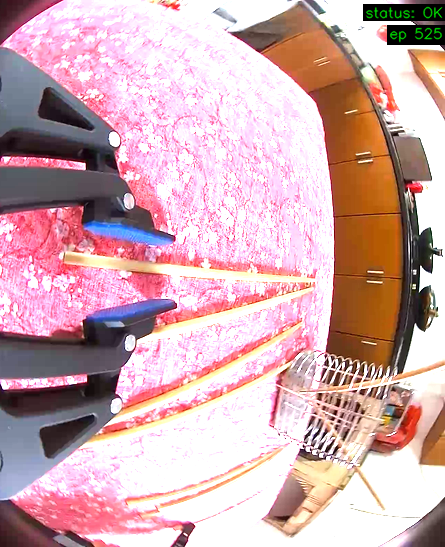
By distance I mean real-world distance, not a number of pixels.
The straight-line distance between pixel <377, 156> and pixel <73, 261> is 58.8 inches.
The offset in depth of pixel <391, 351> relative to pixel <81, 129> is 33.5 inches.
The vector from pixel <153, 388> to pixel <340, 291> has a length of 52.9 inches.
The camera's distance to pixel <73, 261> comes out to 3.7 inches.
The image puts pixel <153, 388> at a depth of 5.0 inches.
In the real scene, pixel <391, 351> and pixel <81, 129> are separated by 57.4 inches, point to point.
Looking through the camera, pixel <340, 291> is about 47.4 inches away.
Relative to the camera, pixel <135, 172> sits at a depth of 4.4 inches.
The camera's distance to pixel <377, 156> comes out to 35.1 inches.
